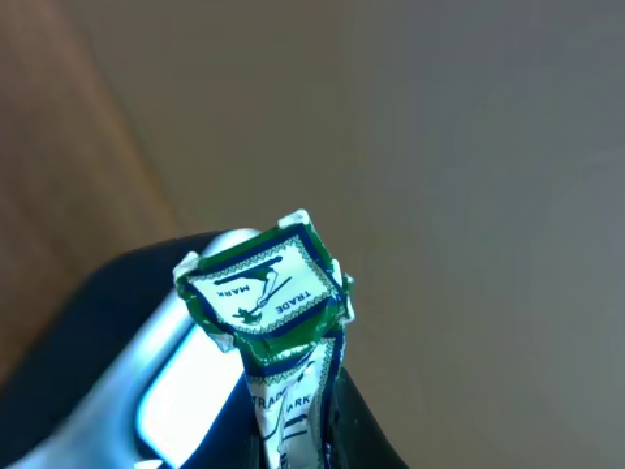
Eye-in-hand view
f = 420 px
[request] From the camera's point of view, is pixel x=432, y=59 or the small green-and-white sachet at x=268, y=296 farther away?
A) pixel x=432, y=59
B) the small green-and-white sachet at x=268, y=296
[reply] A) pixel x=432, y=59
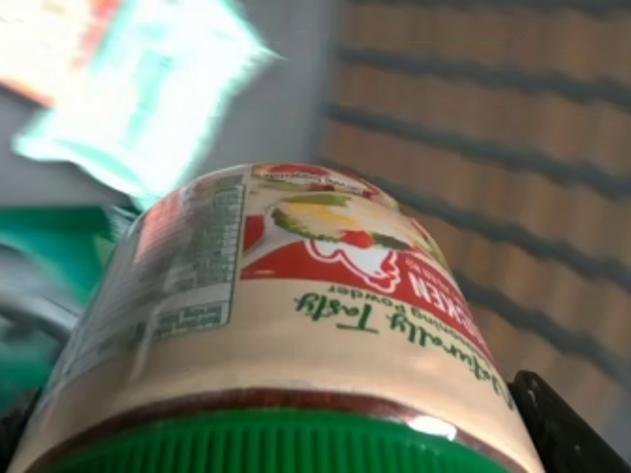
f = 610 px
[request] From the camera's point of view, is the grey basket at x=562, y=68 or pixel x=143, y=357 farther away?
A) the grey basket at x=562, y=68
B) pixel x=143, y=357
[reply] A) the grey basket at x=562, y=68
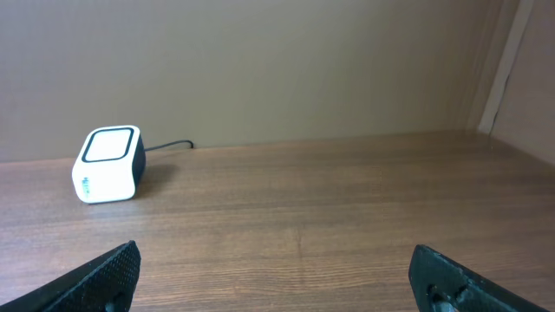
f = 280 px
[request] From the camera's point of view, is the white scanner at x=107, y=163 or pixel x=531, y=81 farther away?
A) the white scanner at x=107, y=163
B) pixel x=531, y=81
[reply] B) pixel x=531, y=81
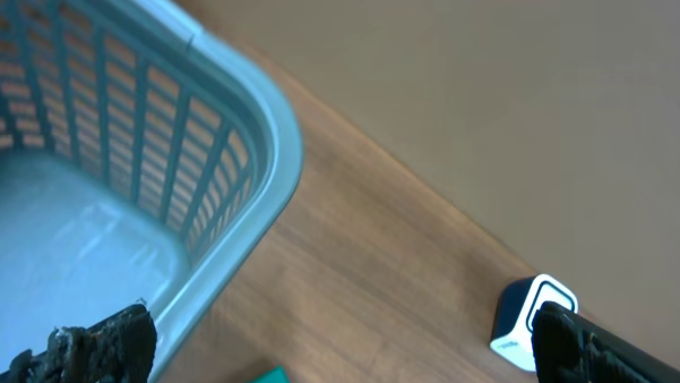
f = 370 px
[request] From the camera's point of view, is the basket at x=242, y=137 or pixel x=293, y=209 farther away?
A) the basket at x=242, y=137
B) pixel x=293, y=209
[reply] B) pixel x=293, y=209
